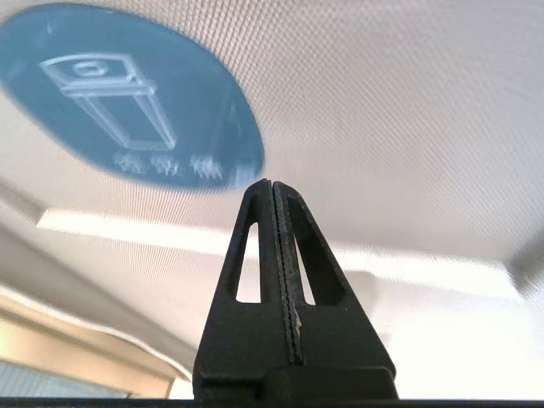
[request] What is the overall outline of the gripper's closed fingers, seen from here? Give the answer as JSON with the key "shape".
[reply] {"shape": "triangular, narrowing to a point"}
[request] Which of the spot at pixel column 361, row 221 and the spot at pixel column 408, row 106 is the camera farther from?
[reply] The spot at pixel column 361, row 221
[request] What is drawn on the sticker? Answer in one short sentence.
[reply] It has a white line drawing that looks like a bin, with some white characters below it.
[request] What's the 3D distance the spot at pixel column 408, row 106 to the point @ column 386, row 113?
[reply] 0.007 meters
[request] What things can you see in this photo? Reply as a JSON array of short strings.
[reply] ["black gripper fingers", "blue sticker", "pale textured surface"]
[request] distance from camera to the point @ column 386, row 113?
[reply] 0.111 meters
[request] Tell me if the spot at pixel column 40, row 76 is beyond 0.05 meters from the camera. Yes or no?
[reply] Yes
